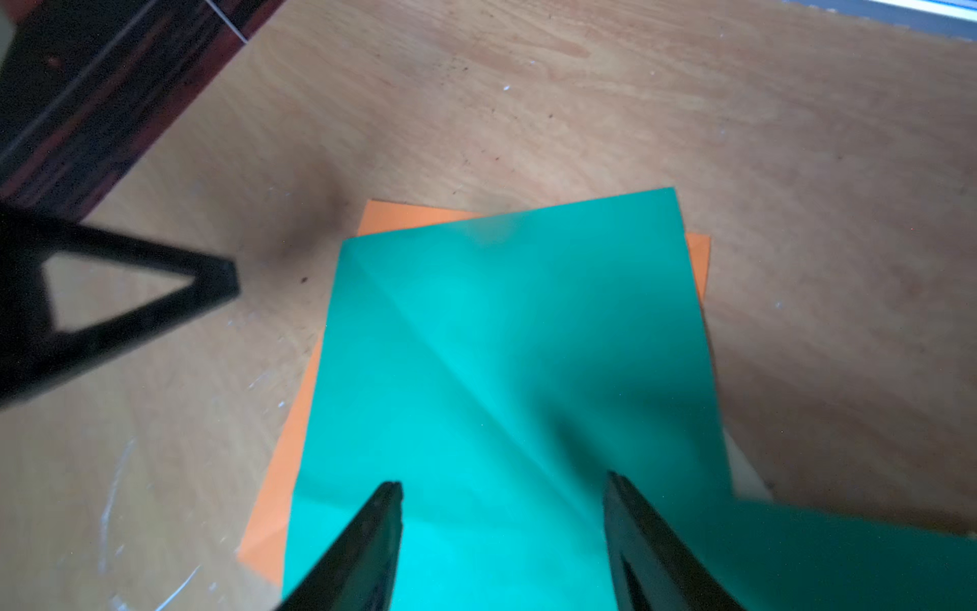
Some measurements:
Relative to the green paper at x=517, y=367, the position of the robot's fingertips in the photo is lower.
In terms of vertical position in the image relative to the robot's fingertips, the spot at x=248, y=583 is further down.
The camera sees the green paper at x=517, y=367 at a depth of 15.8cm.
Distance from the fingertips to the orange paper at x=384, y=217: 16.5cm.
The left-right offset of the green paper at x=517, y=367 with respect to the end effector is 1.0cm right.
